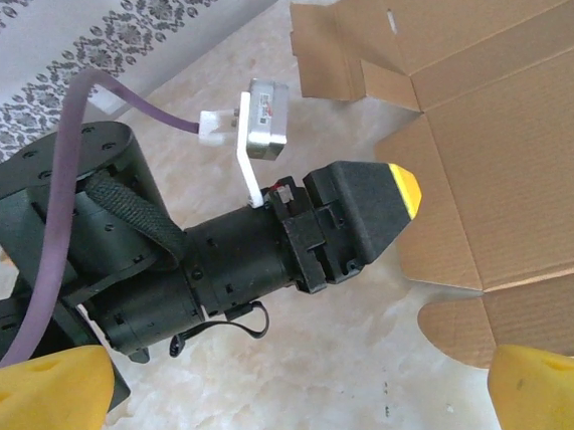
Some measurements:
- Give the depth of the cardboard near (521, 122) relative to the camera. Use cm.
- 27.5 cm
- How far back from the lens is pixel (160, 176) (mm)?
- 497 mm
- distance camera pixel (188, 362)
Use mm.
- 359 mm
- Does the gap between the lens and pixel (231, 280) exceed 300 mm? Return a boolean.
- false
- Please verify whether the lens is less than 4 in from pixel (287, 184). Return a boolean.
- false
